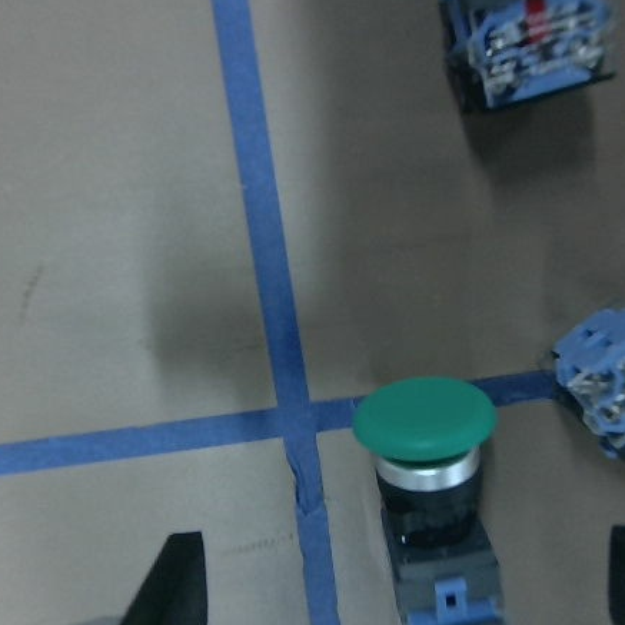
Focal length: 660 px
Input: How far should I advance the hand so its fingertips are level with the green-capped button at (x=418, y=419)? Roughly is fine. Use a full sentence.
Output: Ignoring sideways offset, the green-capped button at (x=418, y=419) is ahead of the fingertips along the gripper's pointing direction by 2 cm.
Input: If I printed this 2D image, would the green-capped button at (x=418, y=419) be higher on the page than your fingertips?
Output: Yes.
